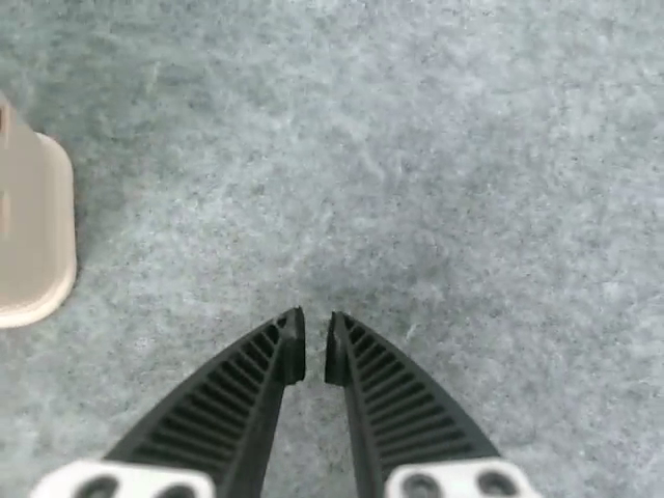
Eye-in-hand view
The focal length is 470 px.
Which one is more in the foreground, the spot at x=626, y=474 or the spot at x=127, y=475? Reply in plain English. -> In this photo, of the spot at x=626, y=474 and the spot at x=127, y=475, the one closer to the camera is the spot at x=127, y=475.
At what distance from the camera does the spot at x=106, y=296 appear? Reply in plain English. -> The spot at x=106, y=296 lies at roughly 167 mm from the camera.
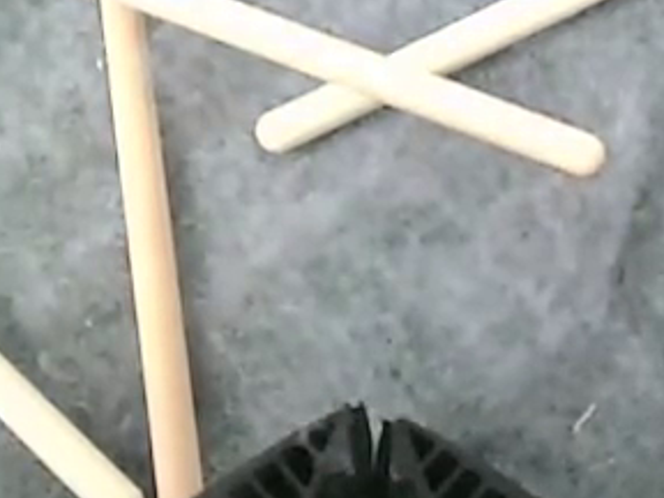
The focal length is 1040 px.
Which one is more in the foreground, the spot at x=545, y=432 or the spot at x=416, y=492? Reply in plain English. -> In this photo, of the spot at x=545, y=432 and the spot at x=416, y=492, the one closer to the camera is the spot at x=416, y=492.
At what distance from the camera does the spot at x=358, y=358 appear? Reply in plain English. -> The spot at x=358, y=358 lies at roughly 138 mm from the camera.
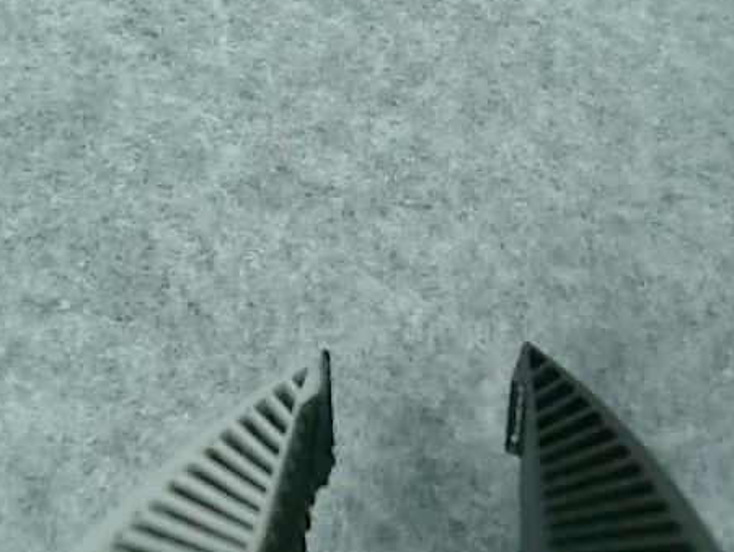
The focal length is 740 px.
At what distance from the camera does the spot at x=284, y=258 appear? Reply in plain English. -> The spot at x=284, y=258 lies at roughly 176 mm from the camera.
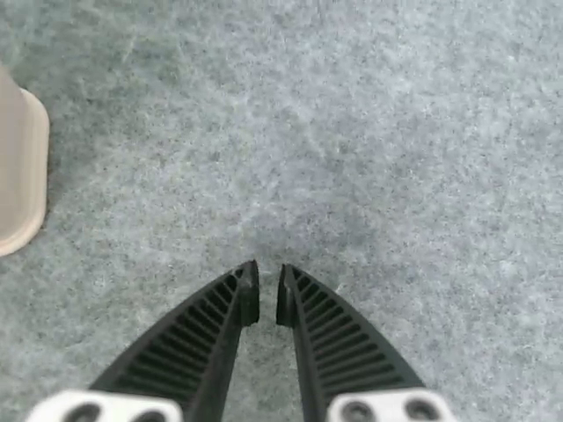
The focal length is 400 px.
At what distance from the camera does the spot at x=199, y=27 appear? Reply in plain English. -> The spot at x=199, y=27 lies at roughly 193 mm from the camera.
